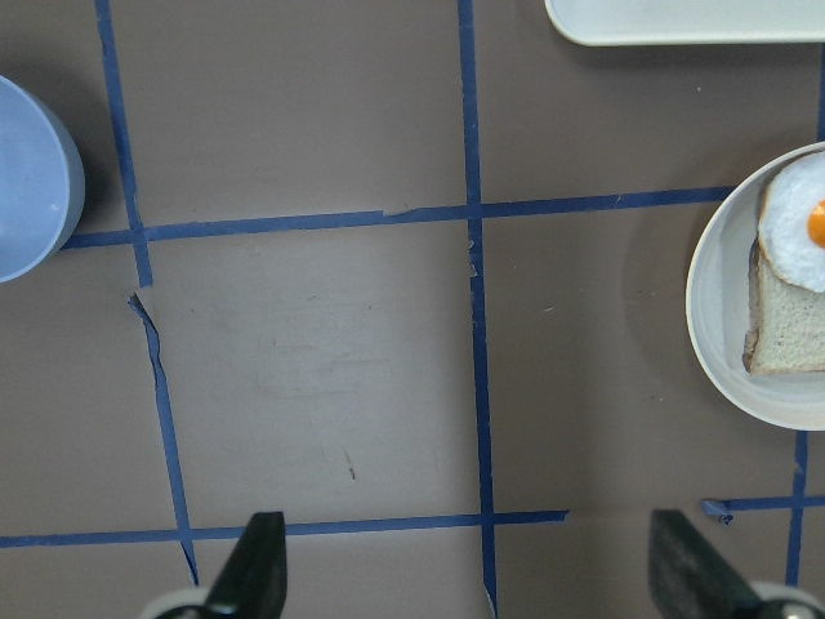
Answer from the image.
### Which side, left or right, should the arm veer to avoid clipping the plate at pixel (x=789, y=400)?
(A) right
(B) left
(B) left

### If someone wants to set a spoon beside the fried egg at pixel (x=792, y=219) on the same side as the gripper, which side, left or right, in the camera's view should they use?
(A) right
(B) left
(B) left

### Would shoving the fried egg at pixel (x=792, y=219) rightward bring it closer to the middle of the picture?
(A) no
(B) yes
(A) no

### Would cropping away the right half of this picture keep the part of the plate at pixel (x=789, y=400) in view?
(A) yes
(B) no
(B) no

